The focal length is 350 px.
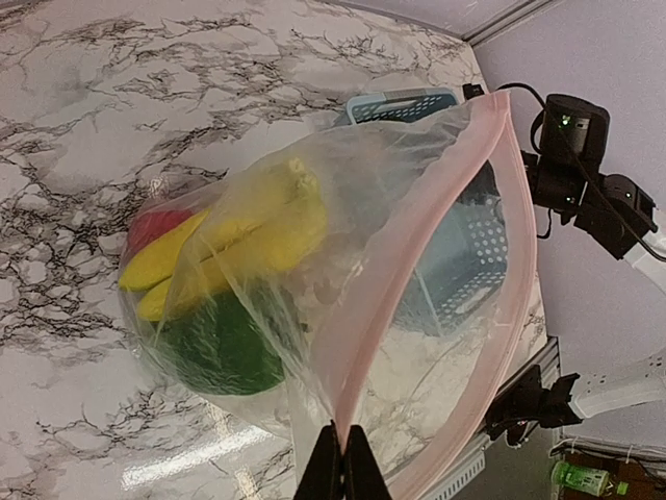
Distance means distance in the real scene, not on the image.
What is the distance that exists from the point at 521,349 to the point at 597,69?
0.581 metres

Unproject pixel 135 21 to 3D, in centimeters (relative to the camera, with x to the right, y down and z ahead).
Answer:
(-24.6, -28.4, 30.9)

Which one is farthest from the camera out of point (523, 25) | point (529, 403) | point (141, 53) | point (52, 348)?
point (523, 25)

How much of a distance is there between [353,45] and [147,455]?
23.69 inches

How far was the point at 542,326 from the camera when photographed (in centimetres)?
67.0

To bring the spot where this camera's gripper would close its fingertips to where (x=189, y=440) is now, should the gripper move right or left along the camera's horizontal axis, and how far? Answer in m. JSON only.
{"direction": "left", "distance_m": 0.153}

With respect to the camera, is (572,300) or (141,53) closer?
(141,53)

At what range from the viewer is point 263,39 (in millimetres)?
398

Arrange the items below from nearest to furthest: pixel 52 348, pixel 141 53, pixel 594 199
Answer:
pixel 52 348
pixel 594 199
pixel 141 53

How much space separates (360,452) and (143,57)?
43.0cm

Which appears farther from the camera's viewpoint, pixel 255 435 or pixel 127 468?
pixel 255 435

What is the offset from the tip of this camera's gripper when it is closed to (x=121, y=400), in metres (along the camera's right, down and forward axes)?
(-0.211, 0.085, 0.181)

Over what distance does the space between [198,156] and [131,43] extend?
172mm

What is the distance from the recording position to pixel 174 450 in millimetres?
292

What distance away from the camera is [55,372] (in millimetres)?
244

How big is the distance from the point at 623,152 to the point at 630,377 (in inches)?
16.30

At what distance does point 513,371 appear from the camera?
59.6 centimetres

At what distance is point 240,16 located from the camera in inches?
15.08

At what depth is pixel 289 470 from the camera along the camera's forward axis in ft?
1.153

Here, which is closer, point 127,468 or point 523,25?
point 127,468

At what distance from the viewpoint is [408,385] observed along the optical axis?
44.3 centimetres

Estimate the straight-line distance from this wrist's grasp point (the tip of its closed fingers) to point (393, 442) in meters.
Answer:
0.394

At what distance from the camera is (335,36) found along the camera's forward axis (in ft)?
1.513

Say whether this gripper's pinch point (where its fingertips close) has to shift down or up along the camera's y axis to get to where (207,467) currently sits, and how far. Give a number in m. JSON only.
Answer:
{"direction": "down", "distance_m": 0.167}

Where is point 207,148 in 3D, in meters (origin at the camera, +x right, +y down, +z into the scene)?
(-0.143, -0.117, 0.350)

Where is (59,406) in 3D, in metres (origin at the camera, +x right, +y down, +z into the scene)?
(-0.266, 0.142, 0.240)

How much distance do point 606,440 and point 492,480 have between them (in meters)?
0.356
